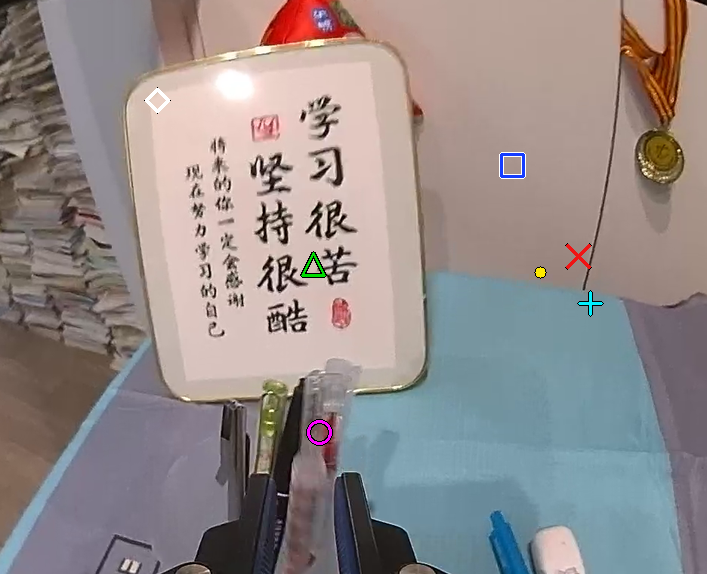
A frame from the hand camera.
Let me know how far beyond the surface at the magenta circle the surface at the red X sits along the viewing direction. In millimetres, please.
413 mm.
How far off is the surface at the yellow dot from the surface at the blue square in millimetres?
154 mm.
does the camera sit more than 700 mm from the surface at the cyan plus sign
Nope.
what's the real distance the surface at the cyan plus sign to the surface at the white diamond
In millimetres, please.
395 mm.
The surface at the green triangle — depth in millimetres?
304 mm.
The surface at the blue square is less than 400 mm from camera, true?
Nope.
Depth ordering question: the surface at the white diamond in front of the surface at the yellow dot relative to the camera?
Yep.
